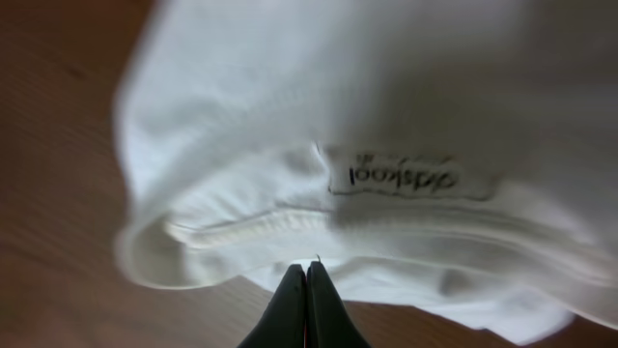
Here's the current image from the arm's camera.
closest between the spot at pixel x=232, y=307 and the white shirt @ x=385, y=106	The white shirt @ x=385, y=106
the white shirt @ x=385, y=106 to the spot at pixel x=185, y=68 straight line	0.10 m
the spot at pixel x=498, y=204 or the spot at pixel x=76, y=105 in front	The spot at pixel x=498, y=204
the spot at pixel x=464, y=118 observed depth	0.15 m
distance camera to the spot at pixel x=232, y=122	0.16 m
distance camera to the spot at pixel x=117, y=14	0.16 m
